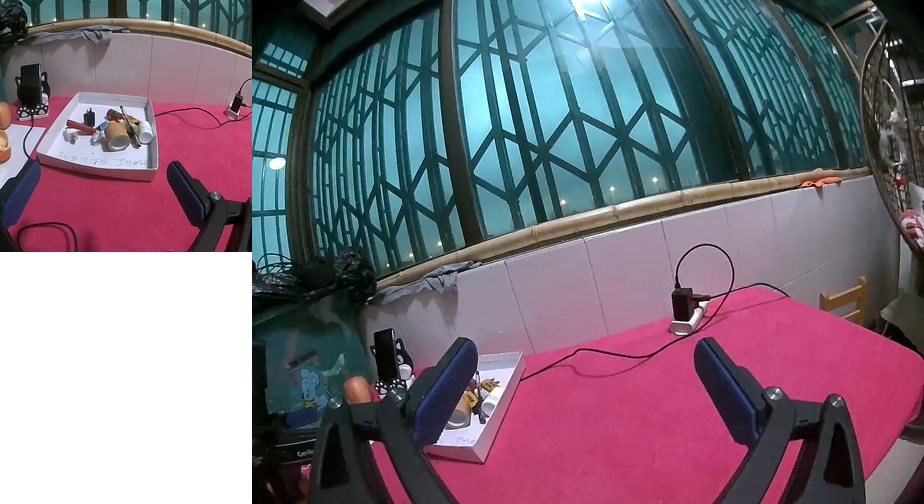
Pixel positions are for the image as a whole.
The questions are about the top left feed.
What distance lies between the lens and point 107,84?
22.09 inches

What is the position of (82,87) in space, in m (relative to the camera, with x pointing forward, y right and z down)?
(0.559, -0.161, -0.144)

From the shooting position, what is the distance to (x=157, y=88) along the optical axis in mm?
579

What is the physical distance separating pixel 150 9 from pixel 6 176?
83.8cm

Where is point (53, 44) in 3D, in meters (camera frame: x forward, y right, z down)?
(0.457, -0.245, -0.286)

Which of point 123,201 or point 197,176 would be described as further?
point 197,176

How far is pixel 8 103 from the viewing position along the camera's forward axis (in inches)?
20.48

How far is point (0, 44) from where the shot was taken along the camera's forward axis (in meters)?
0.405

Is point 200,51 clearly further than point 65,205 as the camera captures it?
Yes

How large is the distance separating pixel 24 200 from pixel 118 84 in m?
0.530

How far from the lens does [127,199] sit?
0.276 meters

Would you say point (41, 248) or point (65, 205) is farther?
point (65, 205)

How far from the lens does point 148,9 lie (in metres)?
0.593

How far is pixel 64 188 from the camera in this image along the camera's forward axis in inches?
10.90

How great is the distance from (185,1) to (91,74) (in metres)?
0.617

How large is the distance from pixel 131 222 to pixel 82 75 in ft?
1.602

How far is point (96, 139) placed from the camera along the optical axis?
37.5cm
